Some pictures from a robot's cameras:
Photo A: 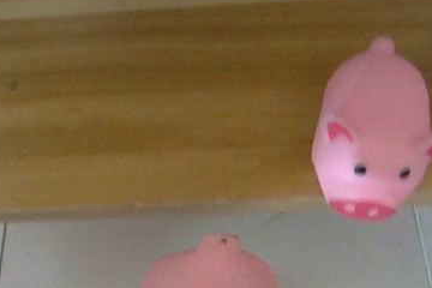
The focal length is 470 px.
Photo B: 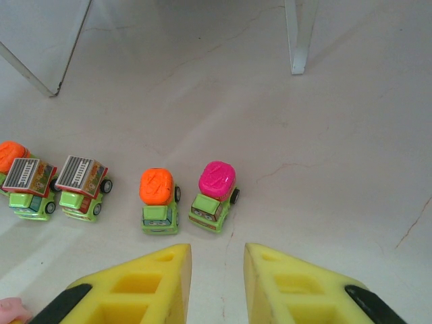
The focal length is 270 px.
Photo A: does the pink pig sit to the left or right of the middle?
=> Right.
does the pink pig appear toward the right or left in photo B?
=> Left.
